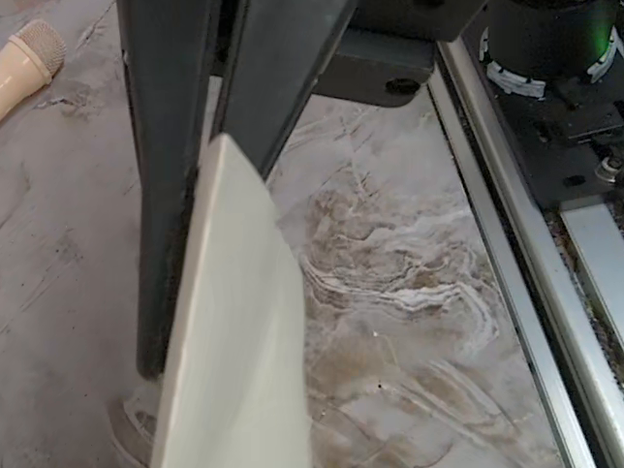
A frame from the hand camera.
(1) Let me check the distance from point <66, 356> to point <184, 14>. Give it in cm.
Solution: 33.6 cm
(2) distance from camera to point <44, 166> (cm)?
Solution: 48.1 cm
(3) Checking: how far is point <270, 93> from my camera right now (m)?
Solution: 0.107 m
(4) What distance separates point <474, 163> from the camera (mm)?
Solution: 425 mm
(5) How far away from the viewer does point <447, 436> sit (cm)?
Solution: 34.5 cm
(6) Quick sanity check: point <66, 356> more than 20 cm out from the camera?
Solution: yes
